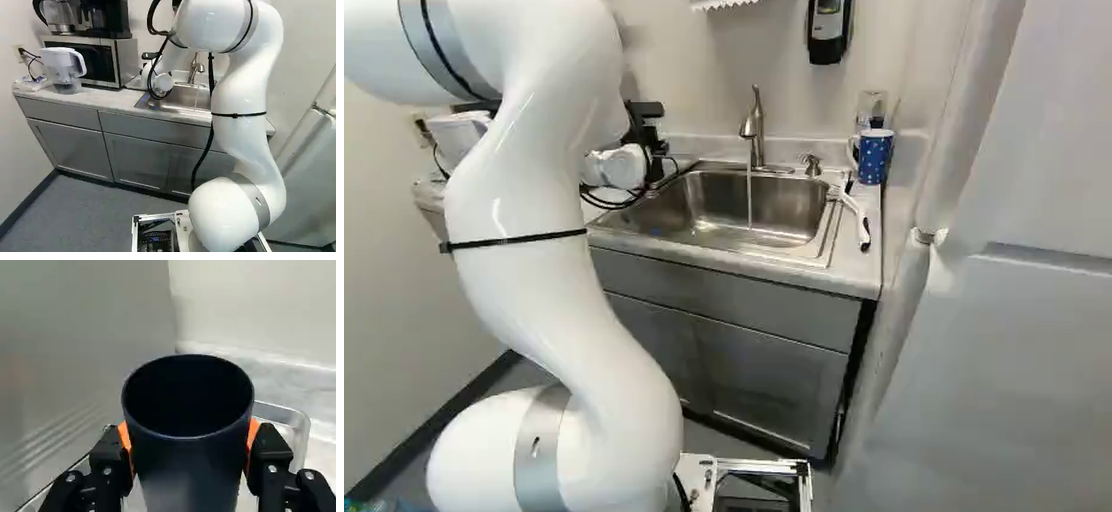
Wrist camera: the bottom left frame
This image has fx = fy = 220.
In this image, the depth of pixel (313, 394) is roughly 0.323 m.
The scene depth at pixel (311, 313) is 0.299 m.
The distance between the lens and pixel (5, 503) is 0.223 m.
The picture puts pixel (330, 397) at a depth of 0.309 m.
The real-world distance between pixel (330, 397) and pixel (313, 394) is approximately 0.024 m.
distance from pixel (311, 313) to pixel (5, 503) is roughly 0.437 m
Measured from the camera, pixel (235, 269) is 0.335 m away.
